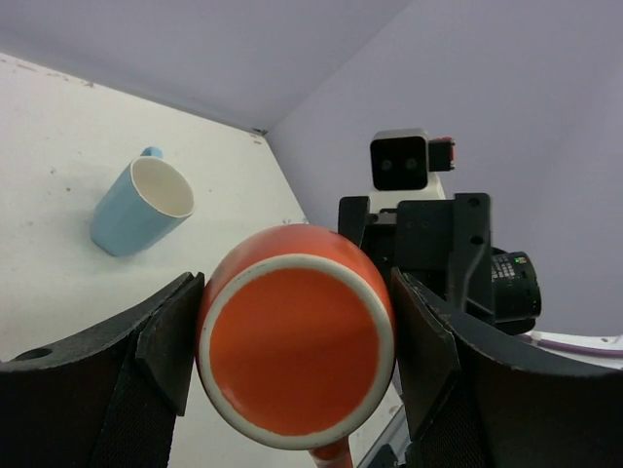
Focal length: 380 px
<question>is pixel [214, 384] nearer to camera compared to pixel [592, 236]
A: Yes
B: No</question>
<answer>A</answer>
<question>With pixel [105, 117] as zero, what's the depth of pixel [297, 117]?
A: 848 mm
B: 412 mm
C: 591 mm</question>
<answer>B</answer>
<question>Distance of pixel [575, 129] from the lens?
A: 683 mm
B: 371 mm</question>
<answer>A</answer>
